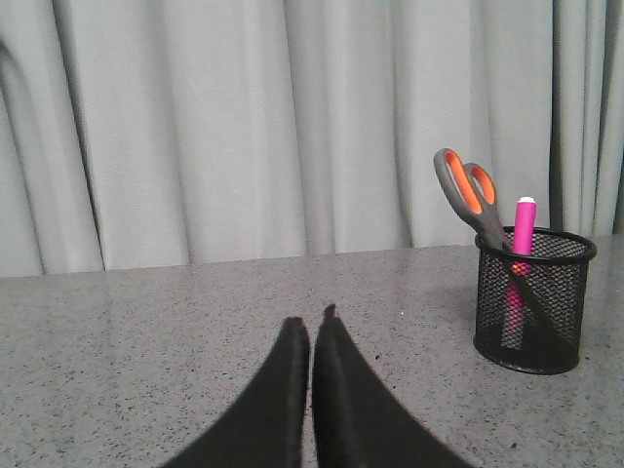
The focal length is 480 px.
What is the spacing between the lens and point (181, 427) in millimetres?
326

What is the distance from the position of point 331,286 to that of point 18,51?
17.27 inches

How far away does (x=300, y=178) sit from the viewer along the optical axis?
0.646 m

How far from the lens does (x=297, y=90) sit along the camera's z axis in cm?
63.2

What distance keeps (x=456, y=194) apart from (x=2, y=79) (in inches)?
20.46

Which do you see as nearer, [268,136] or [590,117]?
[268,136]

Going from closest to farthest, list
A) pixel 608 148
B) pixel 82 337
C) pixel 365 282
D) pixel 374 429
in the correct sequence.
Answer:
pixel 374 429
pixel 82 337
pixel 365 282
pixel 608 148

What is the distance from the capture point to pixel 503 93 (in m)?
0.689

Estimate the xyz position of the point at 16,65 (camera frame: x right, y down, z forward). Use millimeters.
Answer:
(-336, -169, 549)

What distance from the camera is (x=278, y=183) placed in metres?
0.621

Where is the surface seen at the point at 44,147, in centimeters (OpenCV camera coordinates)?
(-31.5, -7.9, 56.9)

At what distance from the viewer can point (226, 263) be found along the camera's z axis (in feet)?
2.083

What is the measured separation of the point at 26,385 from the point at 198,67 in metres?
0.403

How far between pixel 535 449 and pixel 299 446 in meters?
0.293

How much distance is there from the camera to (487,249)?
1.247ft

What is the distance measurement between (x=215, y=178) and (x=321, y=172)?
0.143 meters

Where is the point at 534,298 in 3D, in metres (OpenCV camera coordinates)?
(0.167, 0.063, 0.364)

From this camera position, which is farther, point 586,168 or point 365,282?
point 586,168

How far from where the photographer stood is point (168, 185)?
2.011 feet

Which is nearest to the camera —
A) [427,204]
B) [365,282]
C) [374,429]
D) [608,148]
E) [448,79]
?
[374,429]

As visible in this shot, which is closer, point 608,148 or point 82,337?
point 82,337

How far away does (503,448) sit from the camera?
299 mm

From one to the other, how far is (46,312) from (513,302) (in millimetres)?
456
